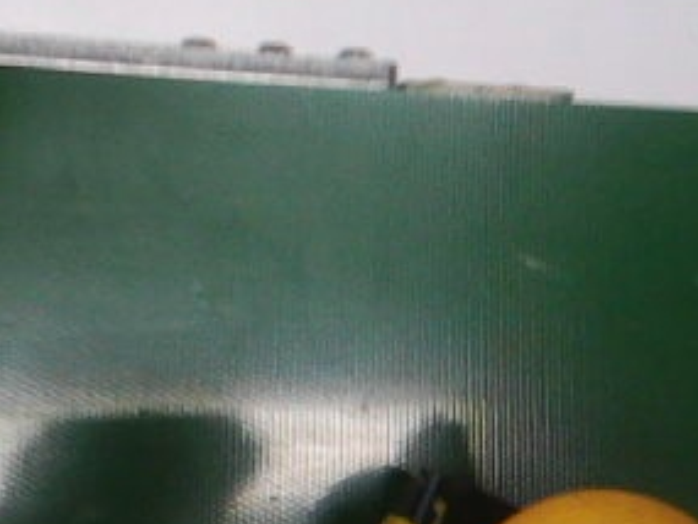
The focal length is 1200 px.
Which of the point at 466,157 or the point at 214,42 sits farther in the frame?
the point at 214,42

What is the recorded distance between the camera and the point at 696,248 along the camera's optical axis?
21.3cm

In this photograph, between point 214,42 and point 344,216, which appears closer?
point 344,216

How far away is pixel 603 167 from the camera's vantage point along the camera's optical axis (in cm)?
21.3

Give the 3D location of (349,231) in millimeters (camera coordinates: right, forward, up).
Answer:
(0, 206, 5)

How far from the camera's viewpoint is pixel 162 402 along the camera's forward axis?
0.198m

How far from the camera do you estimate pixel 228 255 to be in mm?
202

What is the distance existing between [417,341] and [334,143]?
0.037 metres

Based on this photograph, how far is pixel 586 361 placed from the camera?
20.8 cm

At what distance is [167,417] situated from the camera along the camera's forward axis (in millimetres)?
198

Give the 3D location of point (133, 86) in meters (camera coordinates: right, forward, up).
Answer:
(-0.036, 0.203, 0.030)

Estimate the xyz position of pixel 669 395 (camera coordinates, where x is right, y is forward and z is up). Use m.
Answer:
(0.056, 0.209, -0.023)

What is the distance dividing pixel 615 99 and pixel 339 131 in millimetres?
107

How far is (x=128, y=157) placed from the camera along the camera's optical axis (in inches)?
7.94

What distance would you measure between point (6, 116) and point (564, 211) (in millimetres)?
96

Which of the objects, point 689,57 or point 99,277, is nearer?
point 99,277

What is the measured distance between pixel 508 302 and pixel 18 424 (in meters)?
0.083

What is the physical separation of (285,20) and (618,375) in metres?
0.123

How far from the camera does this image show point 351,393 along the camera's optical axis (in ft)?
0.665

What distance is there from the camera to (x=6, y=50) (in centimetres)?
20.1
